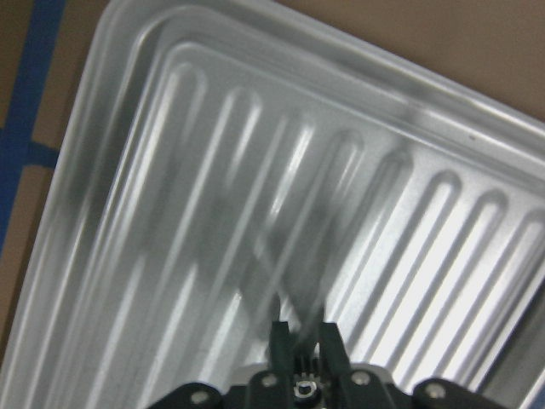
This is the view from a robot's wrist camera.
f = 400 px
Tell me how far into the scene the spot at pixel (138, 247) sits, measured from the camera. Roughly is fine.
15 centimeters
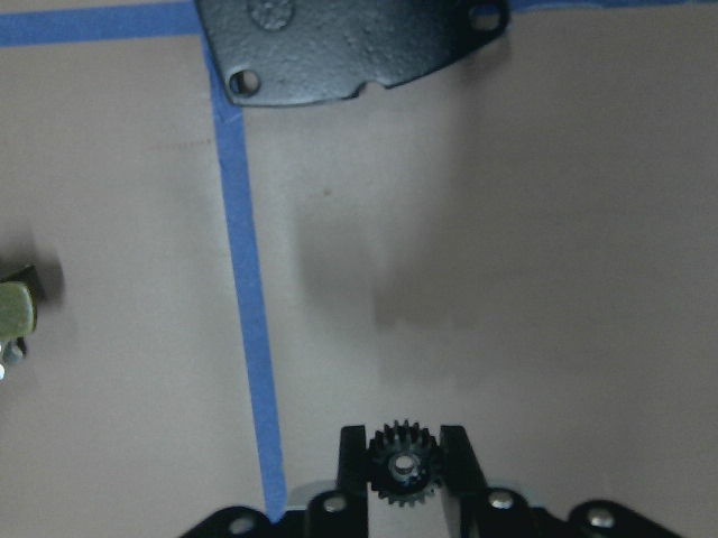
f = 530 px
Tell me how far into the scene the spot at pixel (625, 192) sits, measured from the camera. Roughly is fine.
18 centimeters
